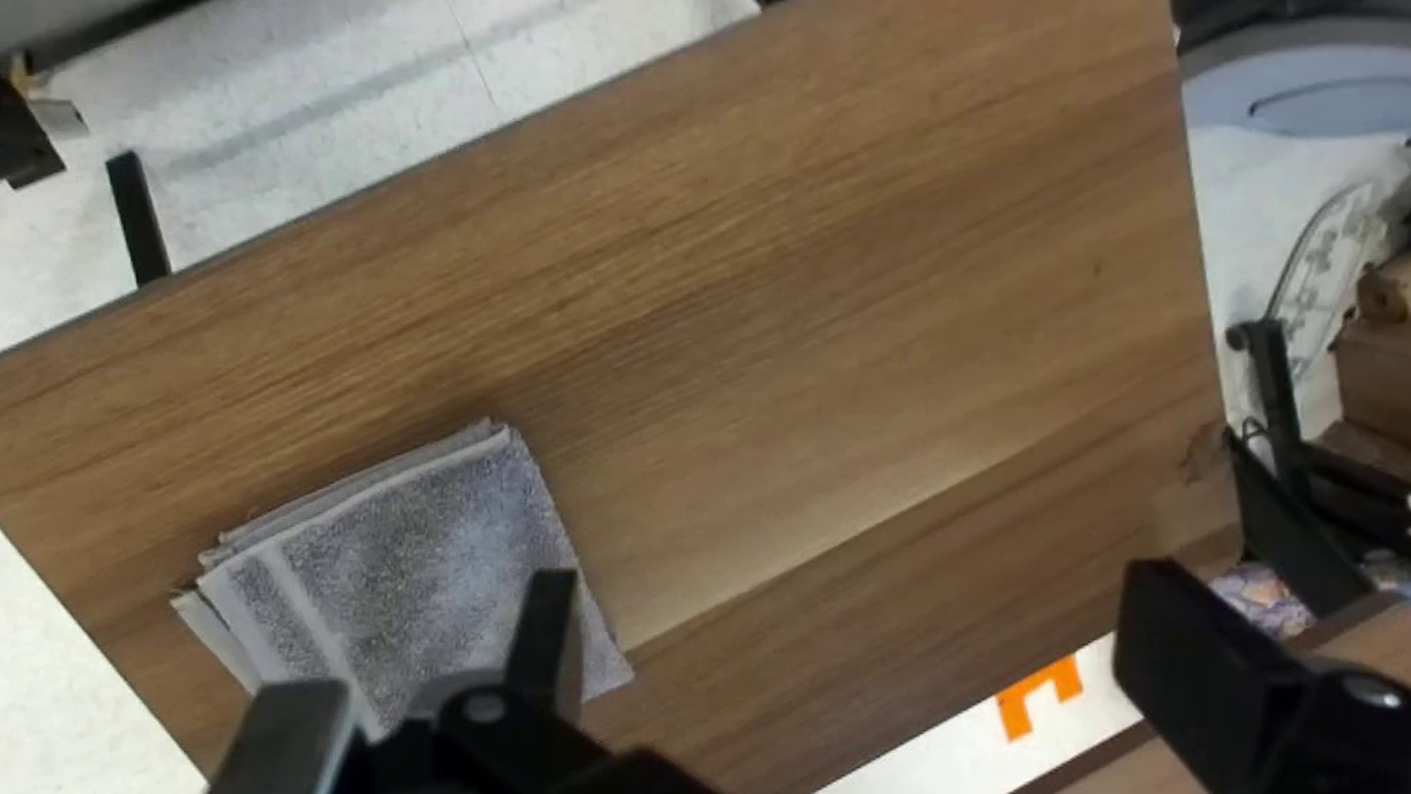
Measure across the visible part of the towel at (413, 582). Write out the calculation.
True size ≈ 18.2 cm
Edges: (228, 668), (557, 516)
Size in the image = √((557 − 228)² + (668 − 516)²) = 362 px
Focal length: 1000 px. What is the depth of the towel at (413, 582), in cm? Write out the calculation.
Depth = focal length × true size / size in the image = 1000 × 18.2 / 362 = 50.3 cm
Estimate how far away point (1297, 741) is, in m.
0.10
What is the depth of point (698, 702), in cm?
59.1
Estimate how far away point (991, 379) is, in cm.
57.3
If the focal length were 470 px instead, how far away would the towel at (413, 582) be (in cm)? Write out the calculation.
Depth = focal length × true size / size in the image = 470 × 18.2 / 362 = 23.6 cm
